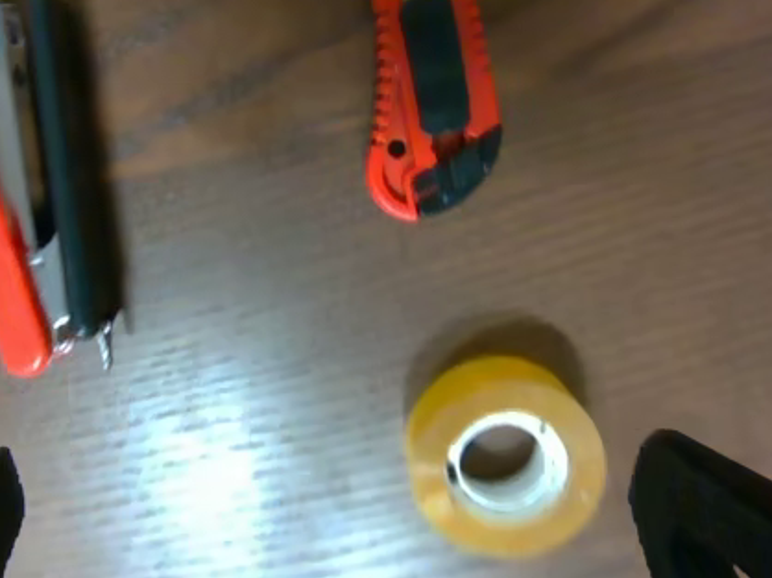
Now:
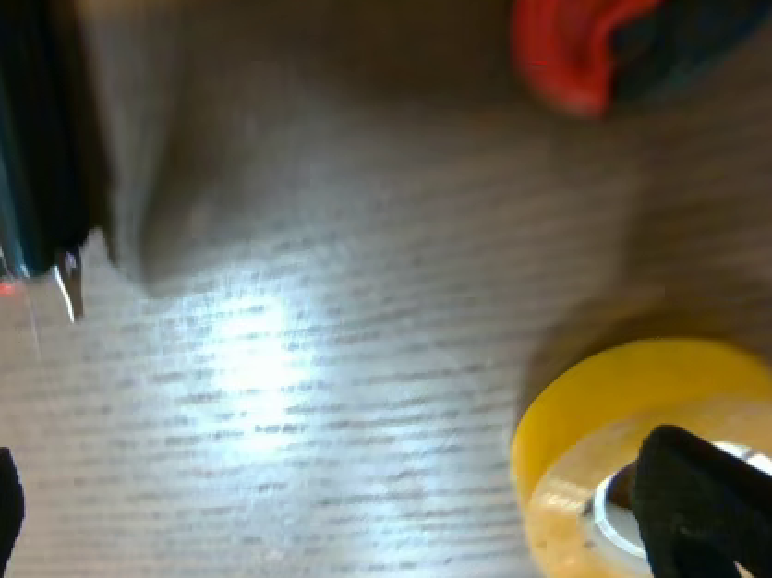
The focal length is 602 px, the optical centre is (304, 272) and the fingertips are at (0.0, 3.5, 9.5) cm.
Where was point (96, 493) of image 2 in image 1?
[111, 515]
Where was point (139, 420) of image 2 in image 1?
[145, 450]
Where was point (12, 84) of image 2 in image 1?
[80, 219]
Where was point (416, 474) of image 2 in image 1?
[344, 473]
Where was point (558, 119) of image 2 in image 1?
[397, 228]
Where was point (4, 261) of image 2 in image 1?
[69, 328]
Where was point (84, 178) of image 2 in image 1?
[115, 274]
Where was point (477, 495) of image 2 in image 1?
[387, 486]
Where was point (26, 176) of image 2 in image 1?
[86, 273]
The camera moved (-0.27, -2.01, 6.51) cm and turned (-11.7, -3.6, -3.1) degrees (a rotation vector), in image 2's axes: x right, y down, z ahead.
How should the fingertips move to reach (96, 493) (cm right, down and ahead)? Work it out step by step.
Same point in image 1: (111, 515)
Lens distortion: small
Without the rotation = (111, 515) rotated by (11.7, 3.6, 3.1) degrees = (153, 369)
Disparity in y = 369 - 493 = -124 px
Pixels from centre = 369 - 272 = 97 px
Depth = (focal length · move down - pixels from centre · move ahead) / disparity = (602 · (-2.01) - 97 · 6.51) / (-124) = (-1210.02 - 631.47) / (-124) = -1841.49 / (-124) = 14.9 cm
Right of the camera = (x - centre x) · depth / focal length = (96 - 304) · 14.9 / 602 = -5.1 cm
Down from the camera = (y - centre y) · depth / focal length = (493 - 272) · 14.9 / 602 = 5.5 cm
Offset = (right, down, depth) - fingertips = (-5.1, 5.5, 14.9) - (0.0, 3.5, 9.5) = (-5.1, 2.0, 5.4) cm
Is that point where the fingertips would close? no
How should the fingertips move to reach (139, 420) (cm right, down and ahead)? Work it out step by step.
Same point in image 1: (145, 450)
Lens distortion: small
Without the rotation = (145, 450) rotated by (11.7, 3.6, 3.1) degrees = (184, 313)
Disparity in y = 313 - 420 = -107 px
Pixels from centre = 313 - 272 = 41 px
Depth = (focal length · move down - pixels from centre · move ahead) / disparity = (602 · (-2.01) - 41 · 6.51) / (-107) = (-1210.02 - 266.91) / (-107) = -1476.93 / (-107) = 13.8 cm
Right of the camera = (x - centre x) · depth / focal length = (139 - 304) · 13.8 / 602 = -3.8 cm
Down from the camera = (y - centre y) · depth / focal length = (420 - 272) · 13.8 / 602 = 3.4 cm
Offset = (right, down, depth) - fingertips = (-3.8, 3.4, 13.8) - (0.0, 3.5, 9.5) = (-3.8, -0.1, 4.3) cm
Is that point where the fingertips would close? no
